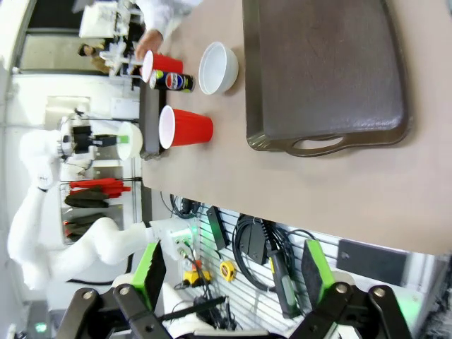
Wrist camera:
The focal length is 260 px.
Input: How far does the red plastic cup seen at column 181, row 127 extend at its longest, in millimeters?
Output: Approximately 132 mm
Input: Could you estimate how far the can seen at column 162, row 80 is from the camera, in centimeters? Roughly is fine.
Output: Approximately 62 cm
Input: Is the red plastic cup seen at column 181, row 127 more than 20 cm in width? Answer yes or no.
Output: No
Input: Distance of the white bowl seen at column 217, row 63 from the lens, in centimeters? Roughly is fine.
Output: Approximately 54 cm
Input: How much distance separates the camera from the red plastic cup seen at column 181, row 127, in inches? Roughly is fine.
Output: Approximately 21 in
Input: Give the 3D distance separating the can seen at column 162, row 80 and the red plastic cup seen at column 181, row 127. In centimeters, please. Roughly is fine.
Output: Approximately 18 cm
